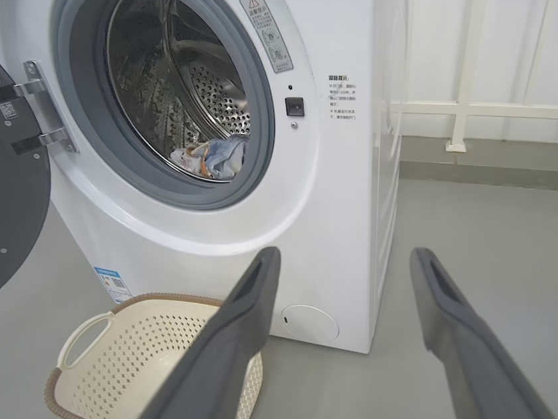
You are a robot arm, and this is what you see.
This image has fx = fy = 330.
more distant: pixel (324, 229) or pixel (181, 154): Pixel (181, 154).
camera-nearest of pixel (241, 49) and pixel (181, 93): Pixel (241, 49).
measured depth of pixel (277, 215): 48.3 cm.
